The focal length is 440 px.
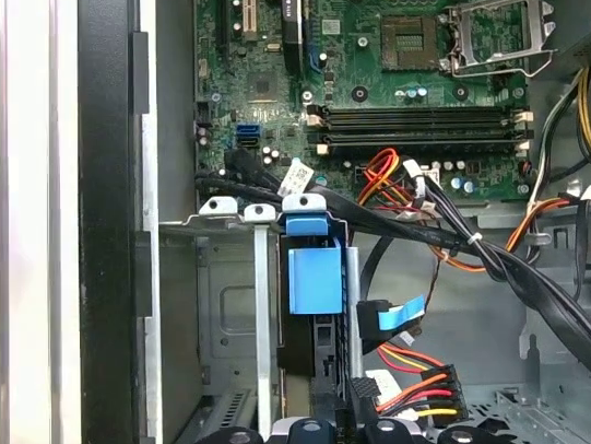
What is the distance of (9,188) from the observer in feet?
1.11

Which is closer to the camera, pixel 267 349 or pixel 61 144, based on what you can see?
pixel 267 349

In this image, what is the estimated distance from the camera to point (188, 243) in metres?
0.30

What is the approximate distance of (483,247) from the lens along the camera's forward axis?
0.25m

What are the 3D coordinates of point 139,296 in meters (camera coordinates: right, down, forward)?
(-0.057, 0.028, 0.161)

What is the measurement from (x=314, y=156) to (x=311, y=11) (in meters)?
0.11

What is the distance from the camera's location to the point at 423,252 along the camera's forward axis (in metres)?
0.33

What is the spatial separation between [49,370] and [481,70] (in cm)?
39.3

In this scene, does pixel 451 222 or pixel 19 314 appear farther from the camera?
pixel 19 314

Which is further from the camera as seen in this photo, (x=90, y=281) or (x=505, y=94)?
(x=505, y=94)

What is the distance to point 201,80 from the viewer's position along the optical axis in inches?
12.64

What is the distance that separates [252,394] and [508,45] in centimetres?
31.5

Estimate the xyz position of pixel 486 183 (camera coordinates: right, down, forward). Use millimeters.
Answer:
(141, -29, 313)

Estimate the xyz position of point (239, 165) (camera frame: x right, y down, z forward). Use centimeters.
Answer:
(-3.4, -3.4, 26.6)

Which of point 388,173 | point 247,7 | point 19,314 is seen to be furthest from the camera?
point 19,314

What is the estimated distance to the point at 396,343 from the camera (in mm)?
324

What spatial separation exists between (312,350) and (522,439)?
16.9 cm

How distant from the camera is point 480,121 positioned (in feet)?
1.01

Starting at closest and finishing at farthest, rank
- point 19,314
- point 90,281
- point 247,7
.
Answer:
1. point 90,281
2. point 247,7
3. point 19,314

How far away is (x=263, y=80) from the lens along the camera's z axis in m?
0.32

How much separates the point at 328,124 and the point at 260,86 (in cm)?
5.9

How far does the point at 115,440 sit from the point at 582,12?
0.34 meters

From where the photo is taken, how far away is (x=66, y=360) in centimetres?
33.2
